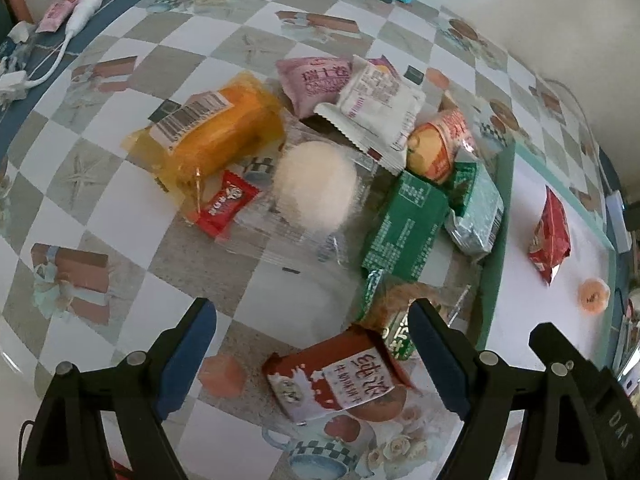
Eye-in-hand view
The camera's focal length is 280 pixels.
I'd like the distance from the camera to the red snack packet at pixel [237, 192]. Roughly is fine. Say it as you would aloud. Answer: seventeen centimetres
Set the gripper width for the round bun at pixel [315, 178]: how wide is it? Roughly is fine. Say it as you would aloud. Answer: five centimetres
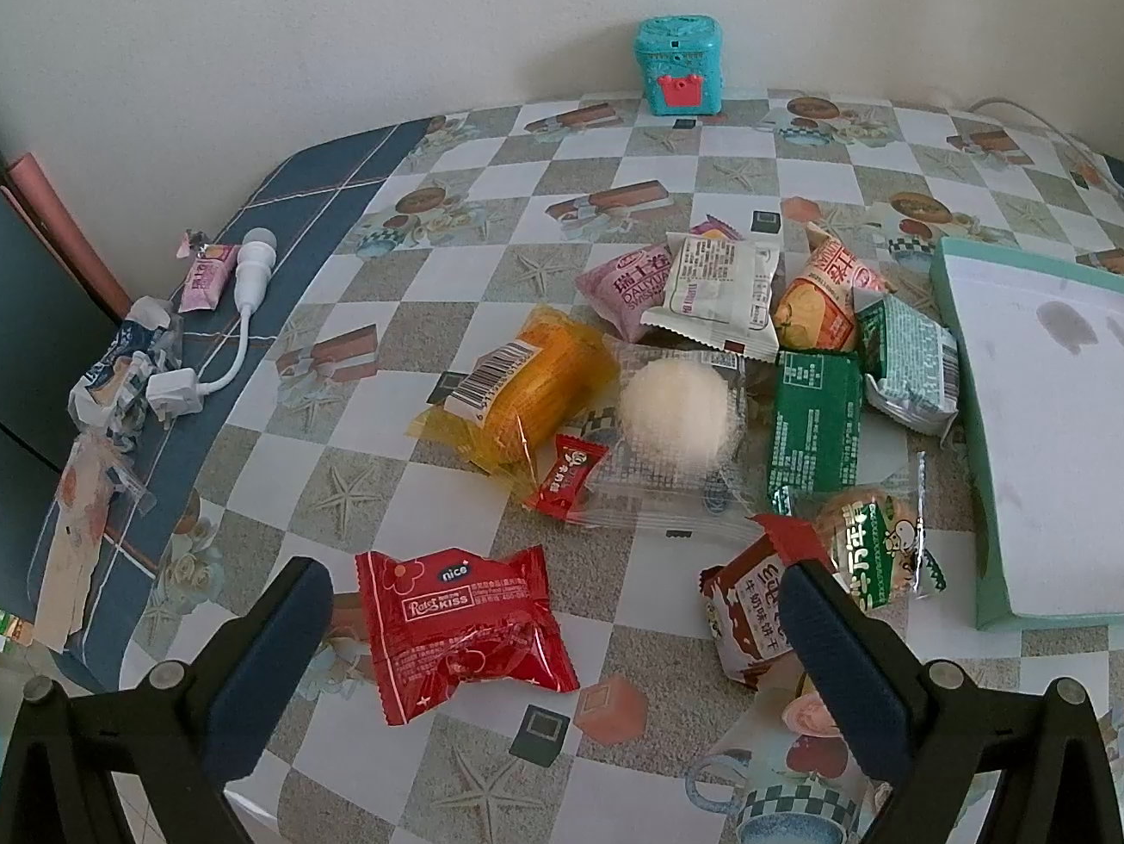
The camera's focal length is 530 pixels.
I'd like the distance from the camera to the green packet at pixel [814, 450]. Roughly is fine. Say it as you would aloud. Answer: twenty-one centimetres
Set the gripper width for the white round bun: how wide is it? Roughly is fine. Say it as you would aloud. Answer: five centimetres
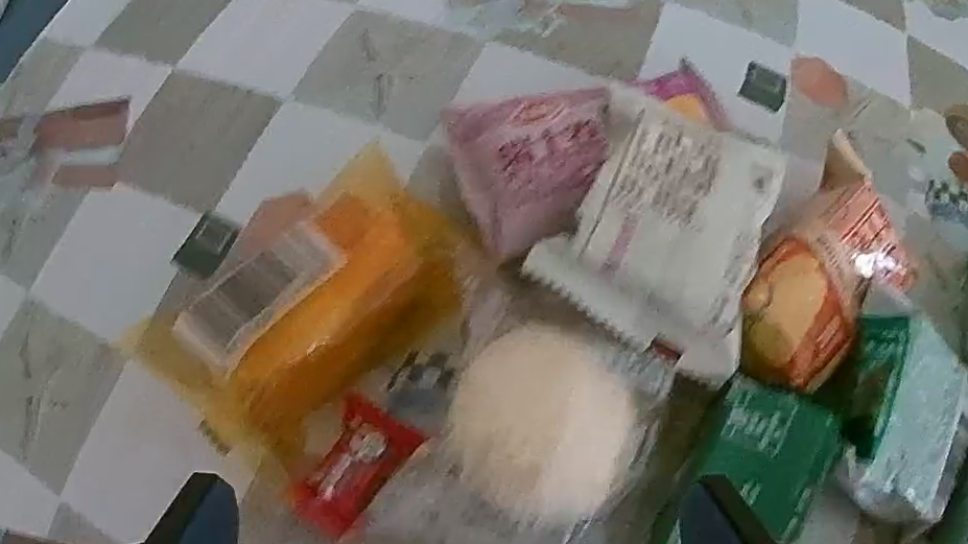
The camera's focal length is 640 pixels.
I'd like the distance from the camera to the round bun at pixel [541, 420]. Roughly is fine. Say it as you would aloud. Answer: sixteen centimetres
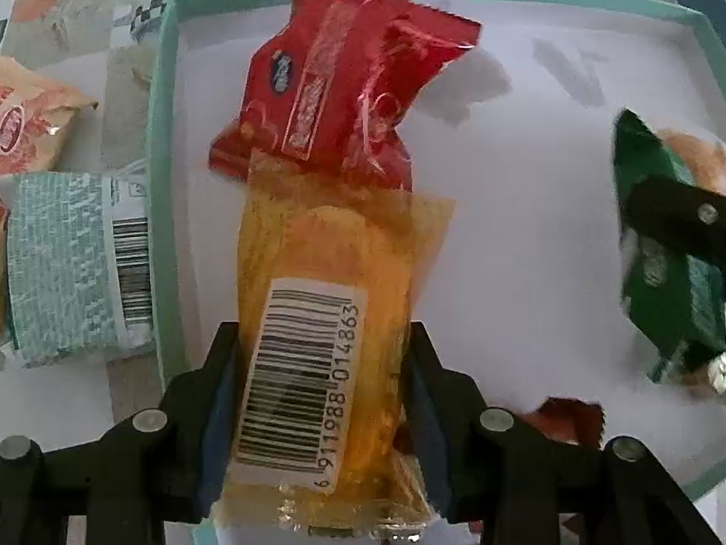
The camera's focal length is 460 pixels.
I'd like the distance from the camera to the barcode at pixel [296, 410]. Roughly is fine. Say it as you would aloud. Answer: nine centimetres
